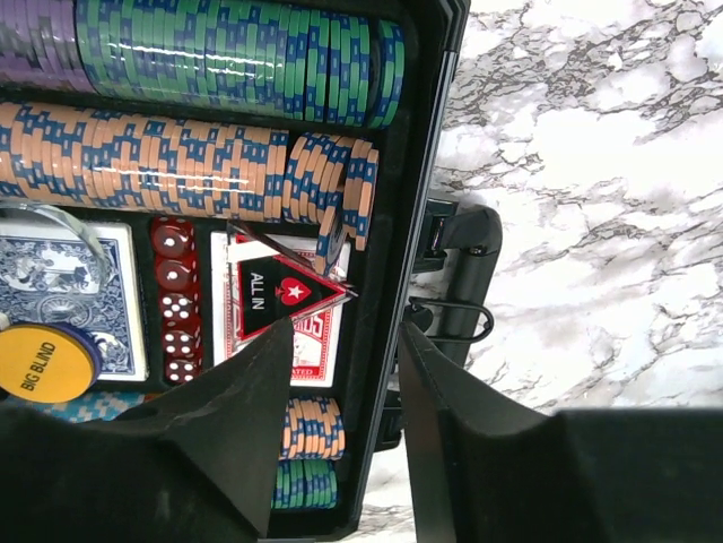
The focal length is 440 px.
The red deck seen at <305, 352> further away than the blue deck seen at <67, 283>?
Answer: Yes
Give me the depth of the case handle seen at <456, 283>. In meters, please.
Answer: That's 0.237 m.
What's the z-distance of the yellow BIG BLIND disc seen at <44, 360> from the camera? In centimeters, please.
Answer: Around 21.7 cm.
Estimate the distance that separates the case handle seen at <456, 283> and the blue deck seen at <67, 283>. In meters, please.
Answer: Somewhere around 0.189 m.
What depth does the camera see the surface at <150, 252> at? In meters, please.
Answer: It's about 0.211 m away.
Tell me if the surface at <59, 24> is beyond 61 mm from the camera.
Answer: Yes
